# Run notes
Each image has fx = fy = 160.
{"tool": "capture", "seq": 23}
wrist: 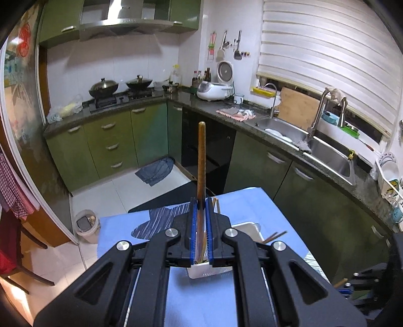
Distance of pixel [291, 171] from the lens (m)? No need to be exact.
approx. 0.7 meters

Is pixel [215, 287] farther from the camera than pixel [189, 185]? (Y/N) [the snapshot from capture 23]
N

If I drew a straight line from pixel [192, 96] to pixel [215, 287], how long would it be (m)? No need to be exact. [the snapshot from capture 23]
approx. 1.6 meters

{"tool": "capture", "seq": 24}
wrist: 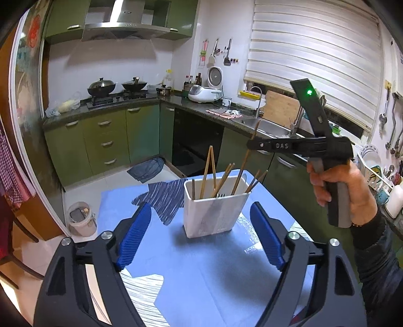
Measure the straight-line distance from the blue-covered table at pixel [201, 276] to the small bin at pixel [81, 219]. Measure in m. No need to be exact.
approx. 1.1 meters

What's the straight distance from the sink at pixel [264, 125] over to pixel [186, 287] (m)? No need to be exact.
approx. 1.1 meters

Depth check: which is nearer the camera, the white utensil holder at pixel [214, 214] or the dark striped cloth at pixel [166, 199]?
the white utensil holder

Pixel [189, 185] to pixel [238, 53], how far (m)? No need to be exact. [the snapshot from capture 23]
approx. 1.5 meters

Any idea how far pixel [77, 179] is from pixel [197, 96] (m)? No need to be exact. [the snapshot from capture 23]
approx. 1.5 meters

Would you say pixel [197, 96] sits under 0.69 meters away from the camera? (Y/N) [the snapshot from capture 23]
N

